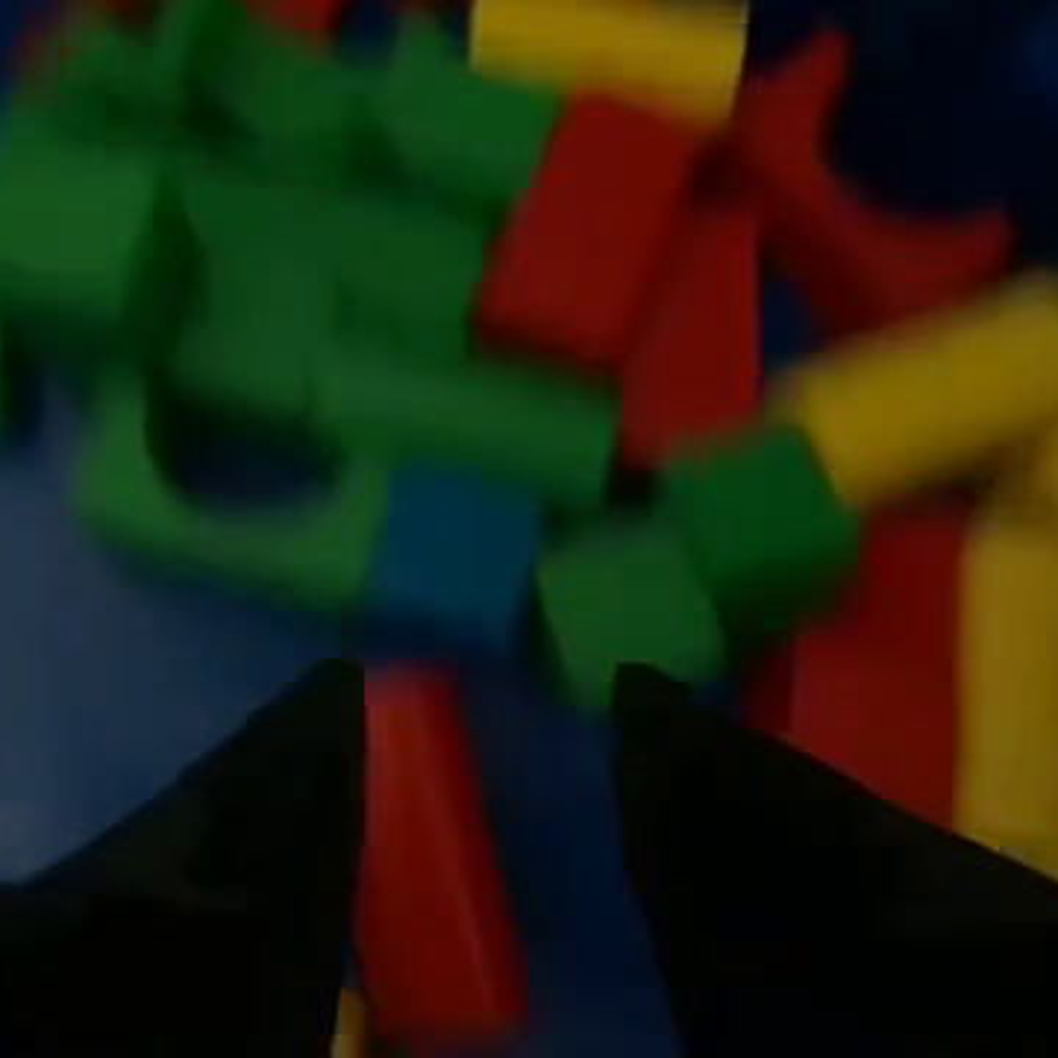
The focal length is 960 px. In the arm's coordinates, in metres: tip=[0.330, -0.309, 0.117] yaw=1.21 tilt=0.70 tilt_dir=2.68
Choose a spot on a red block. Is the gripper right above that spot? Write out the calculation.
Red block: pixel (433, 856)
Where the gripper would land: (434, 750)
Error right in the image ≈ 0.000 m
Error up in the image ≈ -0.017 m
Image right, in the arm's axes = (cos(yaw), sin(yaw)) = (cos(1.21), sin(1.21)) = (0.353, 0.936)
Image up, in the arm's axes = (-sin(yaw), cos(yaw)) = (-0.936, 0.353)
Move = error right × image right + error up × image up = 0.000 × (0.353, 0.936) + (-0.017) × (-0.936, 0.353) = (0.016, -0.006) m
Target = tip + move = (0.330, -0.309) + (0.016, -0.006) = (0.346, -0.315) m
Distance to move = √(0.016² + (-0.006)²) = 0.017 m
Lined up (within 0.02 m)? 0.017 < 0.02, so yes
